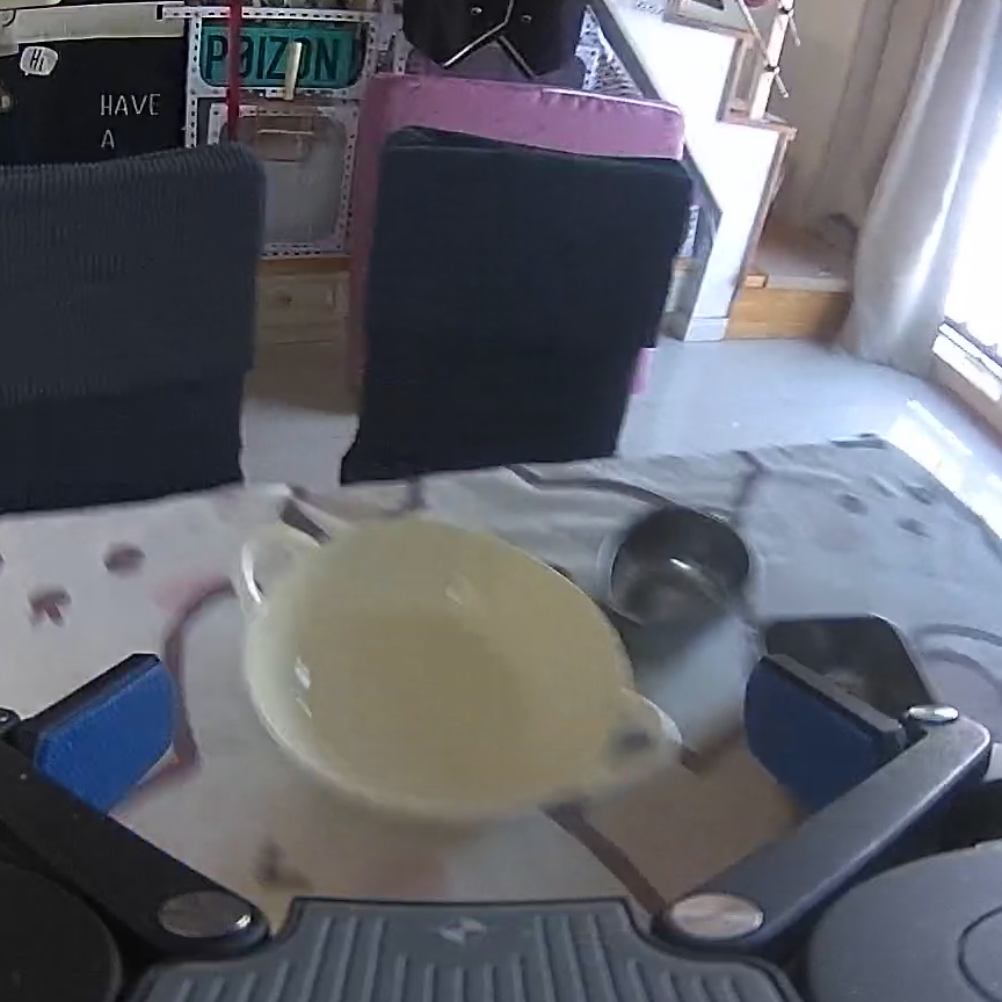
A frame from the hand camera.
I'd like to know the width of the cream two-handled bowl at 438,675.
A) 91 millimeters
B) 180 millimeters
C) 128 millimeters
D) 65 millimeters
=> B)
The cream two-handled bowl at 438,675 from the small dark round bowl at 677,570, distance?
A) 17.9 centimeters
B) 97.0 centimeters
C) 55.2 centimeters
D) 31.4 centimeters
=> A)
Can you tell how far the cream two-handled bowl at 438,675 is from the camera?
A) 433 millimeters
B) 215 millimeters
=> A)
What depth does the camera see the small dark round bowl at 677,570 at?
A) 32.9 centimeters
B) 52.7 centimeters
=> B)
